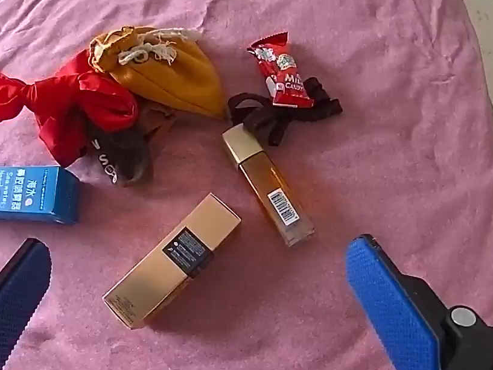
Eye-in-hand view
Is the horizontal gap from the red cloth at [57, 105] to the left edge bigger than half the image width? no
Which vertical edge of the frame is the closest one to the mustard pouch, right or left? left
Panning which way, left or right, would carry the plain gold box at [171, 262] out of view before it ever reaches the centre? right
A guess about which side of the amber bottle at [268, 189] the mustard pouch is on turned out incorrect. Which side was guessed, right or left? right
